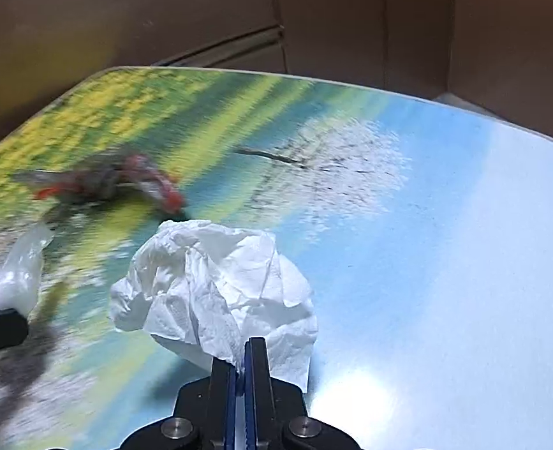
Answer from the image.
1. Which is at less depth: the point at column 29, row 216 or the point at column 102, row 274?
the point at column 102, row 274
2. is the glossy table at pixel column 455, row 262 behind the point at column 104, row 170 depth-wise
no
3. Could you estimate how far the point at column 103, row 221 is from the camera in cm?
25.6 centimetres
4. What's the depth to the point at column 402, row 16 in cm?
81.3 centimetres
5. Estimate how far from the lens the point at column 17, row 256 is. Answer in cm.
17.5 centimetres
6. distance from the glossy table at pixel column 455, row 262 to the point at column 402, row 16 in cm?
83.1 centimetres
7. How much distance separates the camera from the point at column 454, row 99 in cm?
108.3 centimetres
